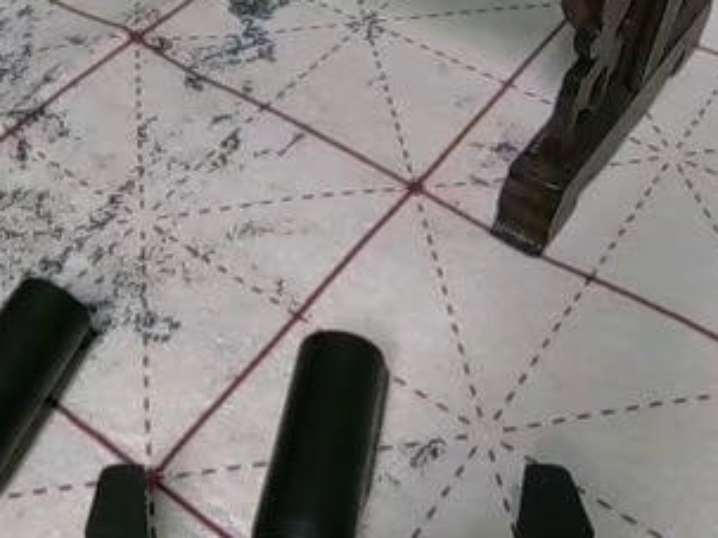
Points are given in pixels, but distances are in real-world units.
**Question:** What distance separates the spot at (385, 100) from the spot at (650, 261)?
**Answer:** ~3.4 inches

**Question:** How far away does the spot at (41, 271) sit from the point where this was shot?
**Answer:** ~8.9 inches

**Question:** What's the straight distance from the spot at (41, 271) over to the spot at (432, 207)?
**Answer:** ~3.9 inches

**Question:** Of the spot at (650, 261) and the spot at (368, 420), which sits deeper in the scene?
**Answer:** the spot at (650, 261)

